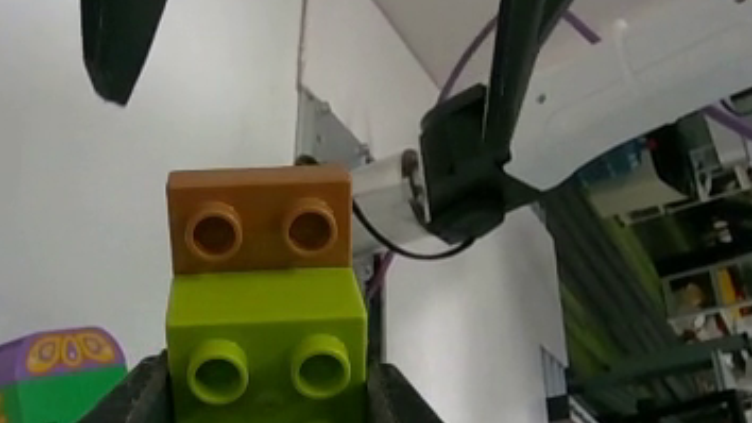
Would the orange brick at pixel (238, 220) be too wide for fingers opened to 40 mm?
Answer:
no
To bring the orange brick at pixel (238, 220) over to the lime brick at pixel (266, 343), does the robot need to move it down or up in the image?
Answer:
down
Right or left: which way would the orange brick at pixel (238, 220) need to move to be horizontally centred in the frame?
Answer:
right
